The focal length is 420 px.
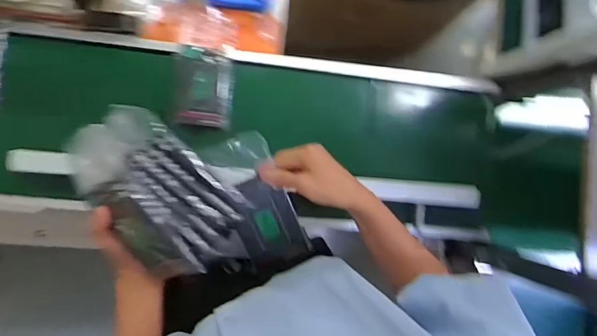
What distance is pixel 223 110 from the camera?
0.70 m

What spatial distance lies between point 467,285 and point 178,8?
0.66 metres

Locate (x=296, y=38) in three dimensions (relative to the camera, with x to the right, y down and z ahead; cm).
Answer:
(-0.5, -38.8, 124.4)

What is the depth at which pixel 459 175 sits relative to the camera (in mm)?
894

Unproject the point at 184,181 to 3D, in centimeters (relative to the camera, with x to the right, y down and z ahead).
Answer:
(-13.2, 1.6, 48.4)

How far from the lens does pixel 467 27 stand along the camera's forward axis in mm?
1024

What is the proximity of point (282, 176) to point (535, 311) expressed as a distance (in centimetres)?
57.3

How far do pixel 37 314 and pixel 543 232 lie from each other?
59.75 inches

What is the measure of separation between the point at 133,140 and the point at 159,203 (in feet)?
0.25

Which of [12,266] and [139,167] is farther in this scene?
[12,266]

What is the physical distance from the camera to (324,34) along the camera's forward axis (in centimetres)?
121.3

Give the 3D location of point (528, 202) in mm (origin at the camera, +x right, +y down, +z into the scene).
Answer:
(423, 64, 764)

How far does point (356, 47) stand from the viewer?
1.19m

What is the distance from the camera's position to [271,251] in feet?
1.89

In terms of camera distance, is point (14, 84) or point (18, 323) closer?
point (14, 84)

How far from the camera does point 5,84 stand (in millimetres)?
686

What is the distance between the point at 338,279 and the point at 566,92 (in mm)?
607

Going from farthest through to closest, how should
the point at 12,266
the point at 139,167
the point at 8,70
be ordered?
the point at 12,266
the point at 8,70
the point at 139,167

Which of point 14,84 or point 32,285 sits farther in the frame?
point 32,285

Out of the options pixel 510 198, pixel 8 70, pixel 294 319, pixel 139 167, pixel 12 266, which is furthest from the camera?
pixel 12 266

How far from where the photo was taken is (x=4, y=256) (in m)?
1.37

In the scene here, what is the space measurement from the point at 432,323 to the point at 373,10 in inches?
36.21

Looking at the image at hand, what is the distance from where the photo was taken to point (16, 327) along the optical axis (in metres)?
1.37
